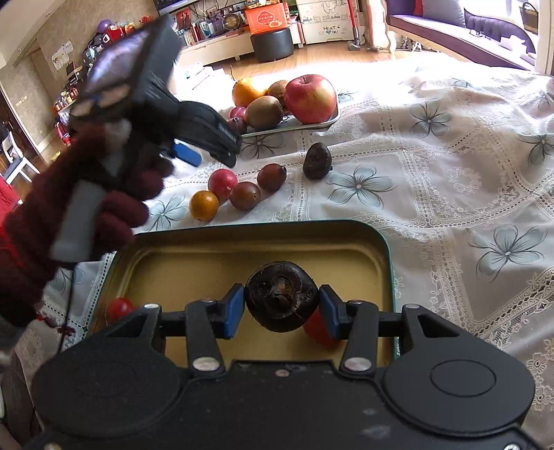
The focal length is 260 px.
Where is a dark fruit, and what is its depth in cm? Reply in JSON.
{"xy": [281, 299], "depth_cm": 12.0}
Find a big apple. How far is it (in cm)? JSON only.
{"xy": [310, 97], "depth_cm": 31.5}
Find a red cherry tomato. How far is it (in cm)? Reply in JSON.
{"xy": [120, 306], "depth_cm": 23.4}
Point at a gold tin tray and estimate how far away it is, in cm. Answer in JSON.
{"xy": [176, 268], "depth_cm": 27.7}
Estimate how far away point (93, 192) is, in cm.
13.7
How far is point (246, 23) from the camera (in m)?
2.16
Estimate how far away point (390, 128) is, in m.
0.33
